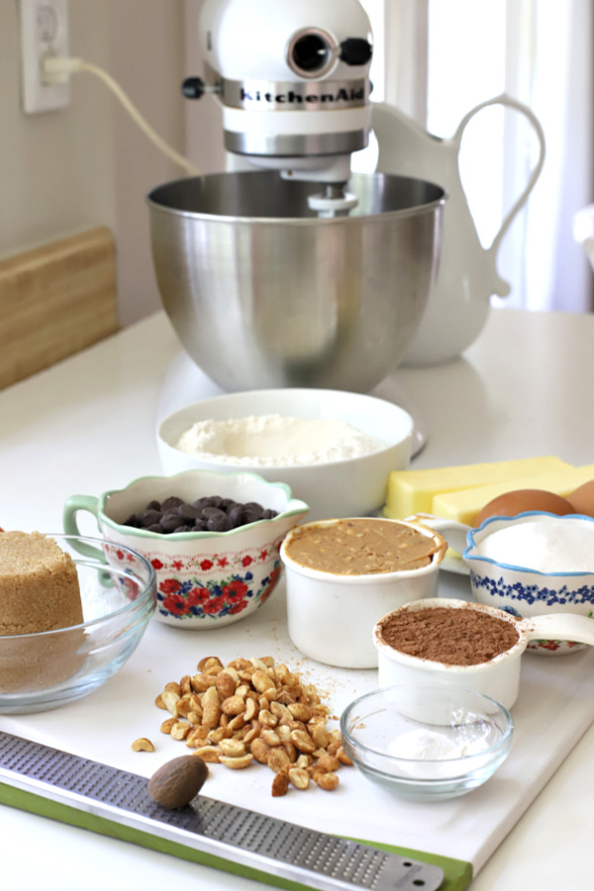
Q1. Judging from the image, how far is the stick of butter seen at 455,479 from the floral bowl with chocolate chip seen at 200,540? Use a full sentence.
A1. The estimated distance from the floral bowl with chocolate chip seen at 200,540 to the stick of butter seen at 455,479 is 8.2 inches.

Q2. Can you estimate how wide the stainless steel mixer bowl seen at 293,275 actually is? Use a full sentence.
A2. The width across the stainless steel mixer bowl seen at 293,275 works out to 7.5 inches.

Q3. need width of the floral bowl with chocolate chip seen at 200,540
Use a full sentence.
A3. The span of the floral bowl with chocolate chip seen at 200,540 from edge to edge is 4.7 inches.

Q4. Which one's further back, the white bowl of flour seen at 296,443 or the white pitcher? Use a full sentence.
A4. Between the white bowl of flour seen at 296,443 and the white pitcher, the object deeper in the scene is the white pitcher.

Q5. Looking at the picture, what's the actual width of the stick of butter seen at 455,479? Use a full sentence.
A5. Width-wise, the stick of butter seen at 455,479 comes in at 1.2 inches.

